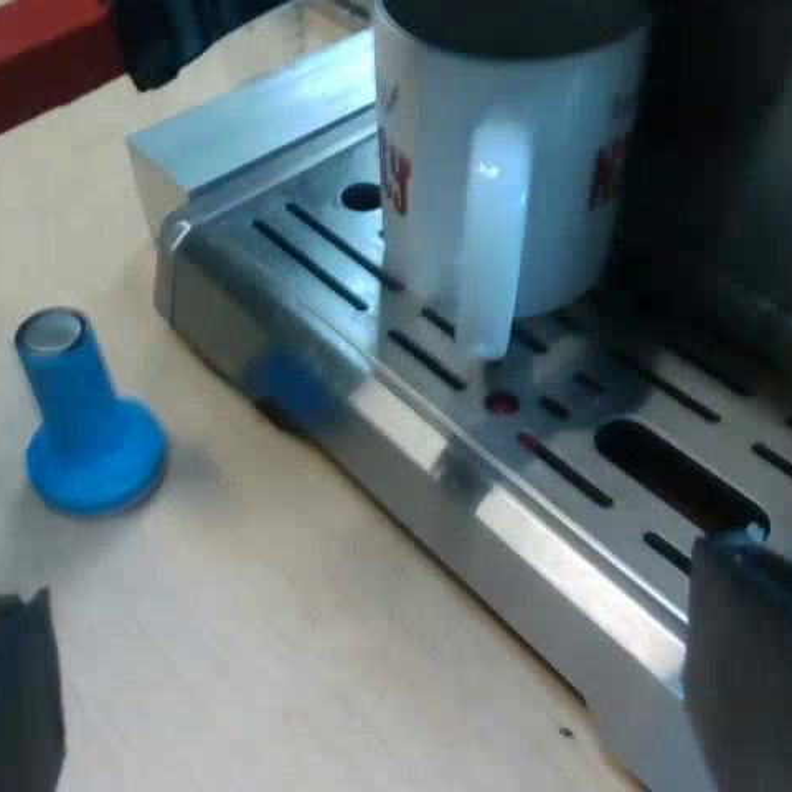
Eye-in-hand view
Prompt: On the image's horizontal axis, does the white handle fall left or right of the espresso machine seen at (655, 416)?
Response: left

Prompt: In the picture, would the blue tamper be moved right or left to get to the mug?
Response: right

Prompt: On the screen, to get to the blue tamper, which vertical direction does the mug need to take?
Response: down

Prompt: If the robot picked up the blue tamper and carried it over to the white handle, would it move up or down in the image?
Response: up

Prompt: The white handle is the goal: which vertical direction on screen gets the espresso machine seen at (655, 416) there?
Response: up

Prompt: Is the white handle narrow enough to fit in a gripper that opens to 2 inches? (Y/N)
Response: Y

